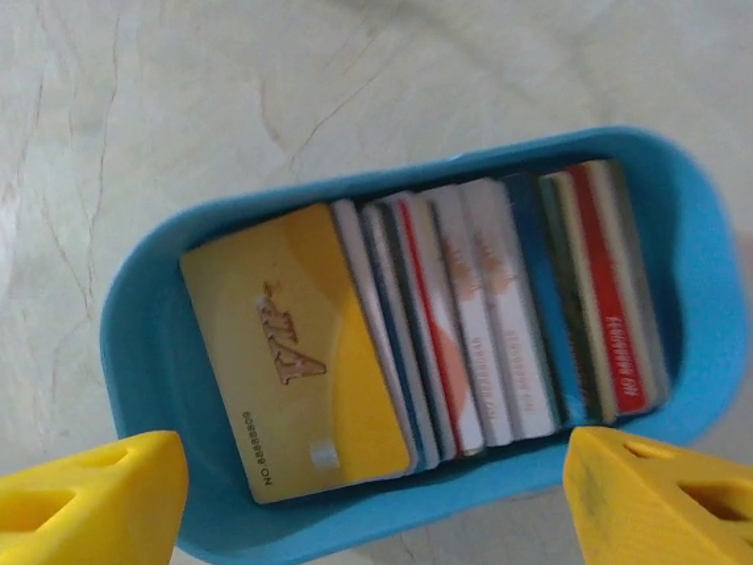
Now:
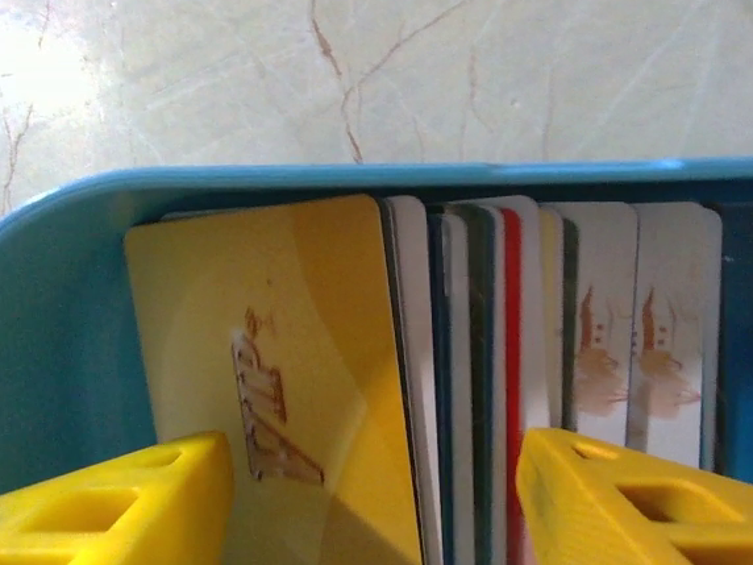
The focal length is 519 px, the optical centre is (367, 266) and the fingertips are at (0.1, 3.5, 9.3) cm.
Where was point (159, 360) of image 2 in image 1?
[212, 328]
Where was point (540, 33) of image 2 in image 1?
[395, 109]
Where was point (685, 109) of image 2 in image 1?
[480, 136]
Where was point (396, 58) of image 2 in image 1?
[317, 135]
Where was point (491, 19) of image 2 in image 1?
[366, 105]
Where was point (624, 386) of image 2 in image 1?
[476, 280]
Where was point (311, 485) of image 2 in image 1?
[319, 376]
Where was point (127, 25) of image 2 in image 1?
[154, 142]
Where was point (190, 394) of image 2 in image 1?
[236, 341]
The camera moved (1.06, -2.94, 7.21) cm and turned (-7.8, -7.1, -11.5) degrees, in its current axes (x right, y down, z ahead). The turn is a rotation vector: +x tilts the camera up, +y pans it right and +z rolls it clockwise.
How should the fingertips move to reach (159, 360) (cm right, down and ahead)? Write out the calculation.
In image 1: (212, 328)
Lens distortion: small
Without the rotation = (212, 328) rotated by (7.8, 7.1, 11.5) degrees = (278, 232)
Disparity in y = 232 - 360 = -128 px
Pixels from centre = 232 - 266 = -34 px
Depth = (focal length * move down - pixels from centre * move ahead) / disparity = (519 * (-2.94) - (-34) * 7.21) / (-128) = (-1525.86 - (-245.14)) / (-128) = -1280.72 / (-128) = 10.0 cm
Right of the camera = (x - centre x) * depth / focal length = (159 - 367) * 10.0 / 519 = -4.0 cm
Down from the camera = (y - centre y) * depth / focal length = (360 - 266) * 10.0 / 519 = 1.8 cm
From the fingertips = (right, down, depth) - fingertips = (-4.0, 1.8, 10.0) - (0.1, 3.5, 9.3) = (-4.1, -1.7, 0.7) cm
If I closed now, would that point be between the fingertips? maybe
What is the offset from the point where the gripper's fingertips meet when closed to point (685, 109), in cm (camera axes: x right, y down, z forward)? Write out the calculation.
In image 1: (480, 136)
Lens distortion: small
Without the rotation = (480, 136) rotated by (7.8, 7.1, 11.5) degrees = (589, 86)
Disparity in x = 589 - 685 = -96 px
Pixels from centre = 589 - 367 = 222 px
Depth = (focal length * move right - pixels from centre * move ahead) / disparity = (519 * 1.06 - 222 * 7.21) / (-96) = (550.14 - 1600.62) / (-96) = -1050.48 / (-96) = 10.9 cm
Right of the camera = (x - centre x) * depth / focal length = (685 - 367) * 10.9 / 519 = 6.7 cm
Down from the camera = (y - centre y) * depth / focal length = (109 - 266) * 10.9 / 519 = -3.3 cm
From the fingertips = (right, down, depth) - fingertips = (6.7, -3.3, 10.9) - (0.1, 3.5, 9.3) = (6.6, -6.8, 1.6) cm
If I closed now, would that point be between the fingertips? no
